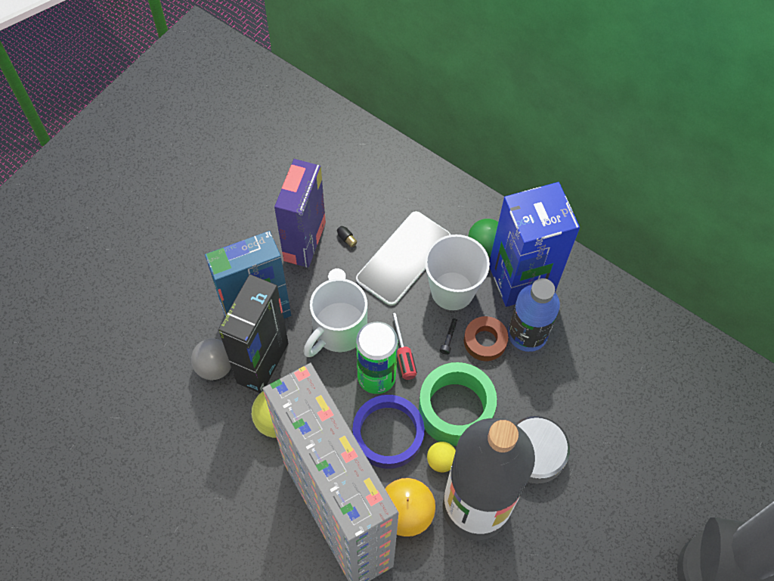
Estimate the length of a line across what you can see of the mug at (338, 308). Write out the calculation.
Physical size ≈ 9.9 cm
Edge pixels: (333, 350), (343, 279)
Size in the image = sqrt((343 - 333)^2 + (350 - 279)^2) = 72 px
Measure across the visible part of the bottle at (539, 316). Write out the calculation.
Physical size ≈ 5.6 cm
Edge pixels: (514, 307), (554, 321)
Size in the image = sqrt((554 - 514)^2 + (321 - 307)^2) = 42 px
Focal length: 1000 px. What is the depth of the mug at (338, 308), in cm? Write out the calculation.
Depth = focal length * physical size / size in the image = 1000 * 9.9 / 72 = 137.5 cm
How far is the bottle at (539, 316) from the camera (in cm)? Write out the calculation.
Depth = focal length * physical size / size in the image = 1000 * 5.6 / 42 = 133.3 cm
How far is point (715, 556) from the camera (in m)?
1.16
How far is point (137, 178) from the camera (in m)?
1.53
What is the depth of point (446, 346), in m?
1.39
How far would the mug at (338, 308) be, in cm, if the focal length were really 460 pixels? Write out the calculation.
Depth = focal length * physical size / size in the image = 460 * 9.9 / 72 = 63.2 cm
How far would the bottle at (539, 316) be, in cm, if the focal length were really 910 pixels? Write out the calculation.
Depth = focal length * physical size / size in the image = 910 * 5.6 / 42 = 121.3 cm
